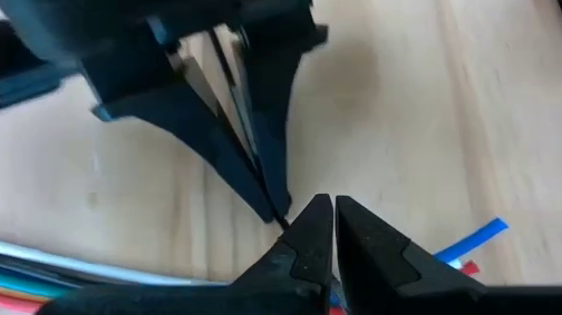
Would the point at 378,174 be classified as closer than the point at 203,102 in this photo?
No

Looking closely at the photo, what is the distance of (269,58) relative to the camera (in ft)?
0.391

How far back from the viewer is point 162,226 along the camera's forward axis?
0.158m

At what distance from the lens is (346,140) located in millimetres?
166

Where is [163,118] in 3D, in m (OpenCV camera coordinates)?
(-0.037, -0.012, 0.115)

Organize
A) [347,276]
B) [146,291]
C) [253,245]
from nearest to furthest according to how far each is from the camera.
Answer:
[146,291] → [347,276] → [253,245]

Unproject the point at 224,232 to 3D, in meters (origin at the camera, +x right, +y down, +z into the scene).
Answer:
(-0.024, 0.032, 0.157)

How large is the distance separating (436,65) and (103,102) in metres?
0.150

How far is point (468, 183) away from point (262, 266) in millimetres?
130

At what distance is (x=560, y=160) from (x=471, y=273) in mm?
71

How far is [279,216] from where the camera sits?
15.7 cm

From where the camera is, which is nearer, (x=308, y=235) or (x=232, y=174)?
(x=308, y=235)

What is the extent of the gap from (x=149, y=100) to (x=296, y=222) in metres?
0.060

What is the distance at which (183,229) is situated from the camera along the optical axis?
0.157 m

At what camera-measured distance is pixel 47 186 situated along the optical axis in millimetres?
164

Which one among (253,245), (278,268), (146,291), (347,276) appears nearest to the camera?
(146,291)

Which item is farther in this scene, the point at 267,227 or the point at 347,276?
the point at 267,227

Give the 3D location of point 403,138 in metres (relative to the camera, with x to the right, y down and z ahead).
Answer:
(0.057, -0.009, 0.166)

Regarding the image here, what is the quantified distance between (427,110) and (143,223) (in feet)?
0.457

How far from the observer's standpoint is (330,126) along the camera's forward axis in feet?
0.552

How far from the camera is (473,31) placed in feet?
0.589

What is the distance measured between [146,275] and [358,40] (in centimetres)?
14.6

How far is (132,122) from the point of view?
0.171 meters
